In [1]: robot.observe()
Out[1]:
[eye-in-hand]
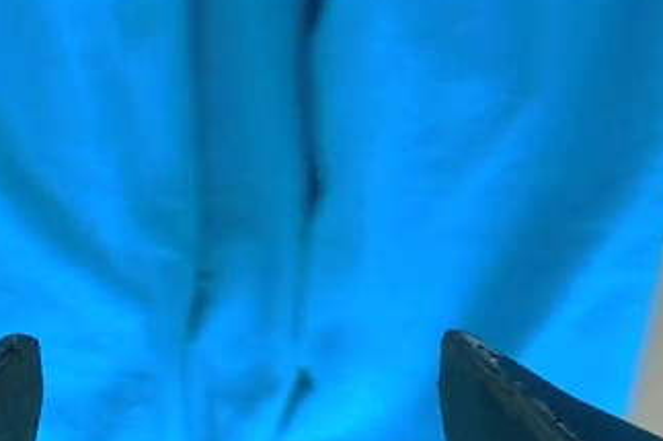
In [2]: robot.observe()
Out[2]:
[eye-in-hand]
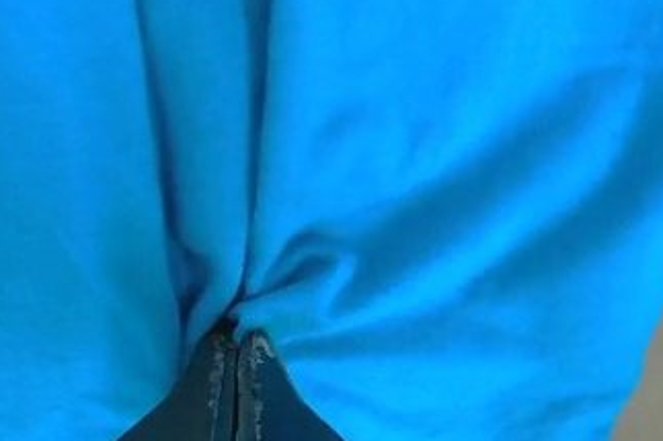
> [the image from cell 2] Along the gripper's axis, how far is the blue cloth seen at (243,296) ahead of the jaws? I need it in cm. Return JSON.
{"answer_cm": 1}
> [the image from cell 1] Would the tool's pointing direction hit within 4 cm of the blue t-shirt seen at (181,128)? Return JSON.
{"answer": true}
